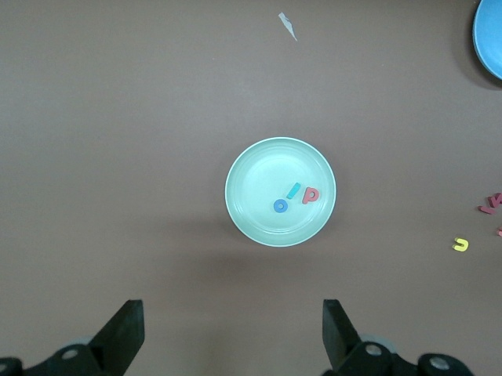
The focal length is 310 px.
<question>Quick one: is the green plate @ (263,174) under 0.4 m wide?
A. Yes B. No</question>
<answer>A.</answer>
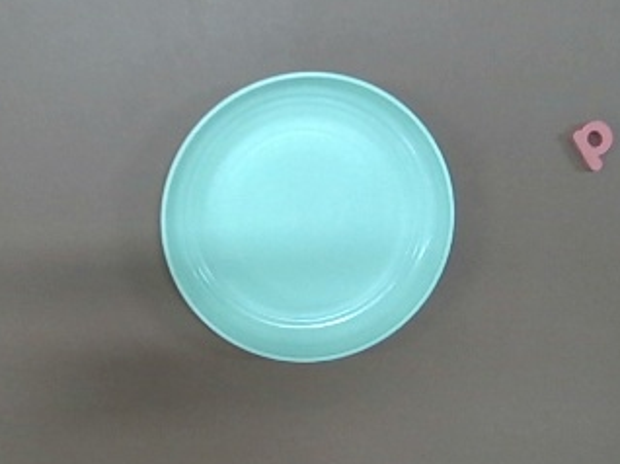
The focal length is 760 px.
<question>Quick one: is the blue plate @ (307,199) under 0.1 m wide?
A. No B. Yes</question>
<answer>A.</answer>
